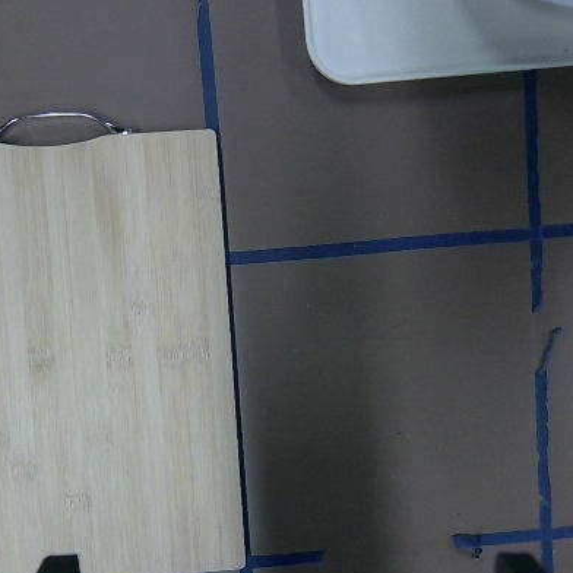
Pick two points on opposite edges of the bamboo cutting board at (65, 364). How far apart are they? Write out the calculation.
Physical size ≈ 32.1 cm
Edges: (49, 146), (82, 570)
Apparent size = √((82 - 49)² + (570 - 146)²) = 425 px
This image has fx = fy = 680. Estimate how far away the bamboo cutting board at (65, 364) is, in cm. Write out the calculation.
Distance = focal length × physical size / apparent size = 680 × 32.1 / 425 = 51.4 cm
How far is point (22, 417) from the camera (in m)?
0.508
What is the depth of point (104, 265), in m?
0.502
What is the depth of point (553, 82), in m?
0.505
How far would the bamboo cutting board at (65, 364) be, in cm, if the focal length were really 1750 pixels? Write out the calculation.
Distance = focal length × physical size / apparent size = 1750 × 32.1 / 425 = 132.2 cm
